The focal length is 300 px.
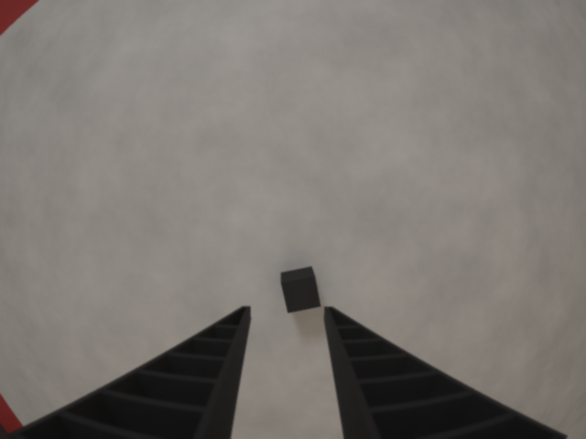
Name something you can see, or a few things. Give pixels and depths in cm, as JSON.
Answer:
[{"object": "block", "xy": [299, 289], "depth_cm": 19.2}]

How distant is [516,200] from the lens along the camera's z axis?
214mm

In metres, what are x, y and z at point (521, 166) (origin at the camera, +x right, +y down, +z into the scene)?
(0.200, -0.046, 0.211)

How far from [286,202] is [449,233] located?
0.128 m

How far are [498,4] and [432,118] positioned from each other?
0.526ft

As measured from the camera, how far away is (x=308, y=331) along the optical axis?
0.721 feet

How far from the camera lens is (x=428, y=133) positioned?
205mm

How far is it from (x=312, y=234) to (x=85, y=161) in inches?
7.36

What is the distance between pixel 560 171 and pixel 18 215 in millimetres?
518

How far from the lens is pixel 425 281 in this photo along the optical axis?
0.219 m

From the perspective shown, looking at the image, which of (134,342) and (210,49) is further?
(134,342)

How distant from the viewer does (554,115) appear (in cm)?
20.6

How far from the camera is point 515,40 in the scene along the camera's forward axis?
19.6cm

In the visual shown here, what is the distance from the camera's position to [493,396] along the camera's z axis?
0.786 ft

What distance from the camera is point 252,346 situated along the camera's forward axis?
0.722ft

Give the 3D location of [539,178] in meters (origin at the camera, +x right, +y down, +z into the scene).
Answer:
(0.226, -0.037, 0.213)
